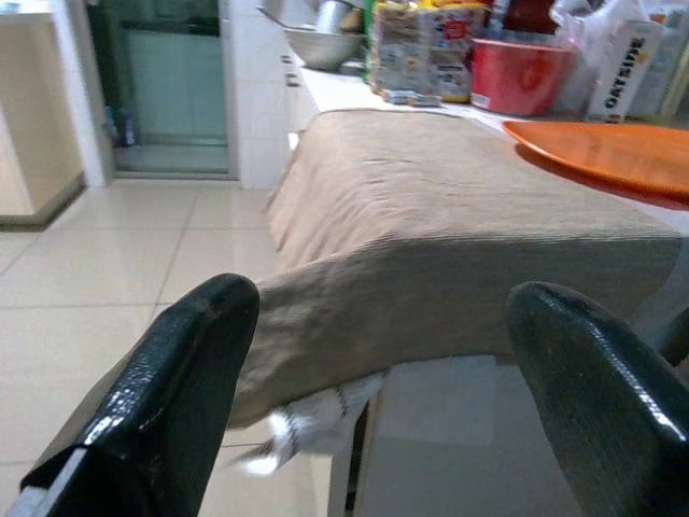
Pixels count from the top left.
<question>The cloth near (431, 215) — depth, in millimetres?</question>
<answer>247</answer>
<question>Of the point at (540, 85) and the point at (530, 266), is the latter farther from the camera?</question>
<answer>nope</answer>
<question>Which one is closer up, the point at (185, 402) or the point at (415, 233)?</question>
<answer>point at (185, 402)</answer>
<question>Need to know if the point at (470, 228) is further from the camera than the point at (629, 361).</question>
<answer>yep</answer>
